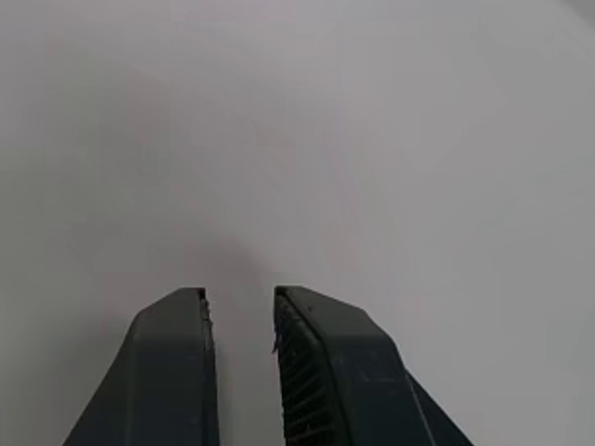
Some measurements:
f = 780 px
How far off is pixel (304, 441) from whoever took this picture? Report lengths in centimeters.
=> approximately 7.7 centimeters
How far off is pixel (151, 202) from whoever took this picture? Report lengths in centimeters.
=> approximately 10.6 centimeters
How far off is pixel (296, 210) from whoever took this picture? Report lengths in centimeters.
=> approximately 11.1 centimeters
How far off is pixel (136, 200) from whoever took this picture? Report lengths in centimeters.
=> approximately 10.6 centimeters
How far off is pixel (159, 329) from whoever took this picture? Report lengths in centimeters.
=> approximately 7.7 centimeters
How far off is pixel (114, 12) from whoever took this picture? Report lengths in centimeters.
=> approximately 11.5 centimeters
